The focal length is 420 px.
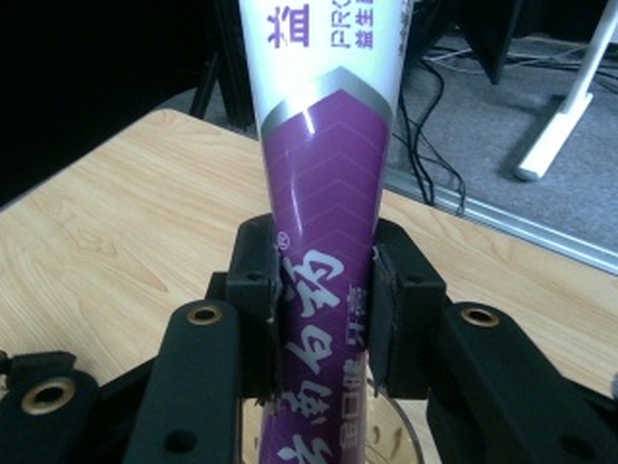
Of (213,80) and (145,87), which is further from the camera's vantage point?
(213,80)

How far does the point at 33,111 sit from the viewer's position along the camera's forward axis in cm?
91.7

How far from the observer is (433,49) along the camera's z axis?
187.3 centimetres

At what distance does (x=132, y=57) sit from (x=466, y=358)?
130.0cm

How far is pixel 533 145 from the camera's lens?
131.9 cm

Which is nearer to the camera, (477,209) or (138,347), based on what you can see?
(138,347)

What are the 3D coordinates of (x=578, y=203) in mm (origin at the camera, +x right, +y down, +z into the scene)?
(729, -76, 1197)

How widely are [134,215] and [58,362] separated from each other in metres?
0.167

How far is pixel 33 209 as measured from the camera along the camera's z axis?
0.421 m

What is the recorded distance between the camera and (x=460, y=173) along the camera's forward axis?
4.342 feet

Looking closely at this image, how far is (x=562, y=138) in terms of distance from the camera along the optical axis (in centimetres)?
134.3

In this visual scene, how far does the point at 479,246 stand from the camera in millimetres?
351

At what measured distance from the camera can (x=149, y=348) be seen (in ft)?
1.005

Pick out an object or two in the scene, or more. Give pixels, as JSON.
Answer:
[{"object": "tube", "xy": [327, 194]}]

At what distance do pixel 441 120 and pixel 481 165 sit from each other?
0.264m

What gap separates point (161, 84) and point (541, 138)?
1.186m

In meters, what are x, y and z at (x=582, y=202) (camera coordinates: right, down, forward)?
(0.743, -0.082, 1.203)

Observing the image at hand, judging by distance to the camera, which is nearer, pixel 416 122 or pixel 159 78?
pixel 159 78
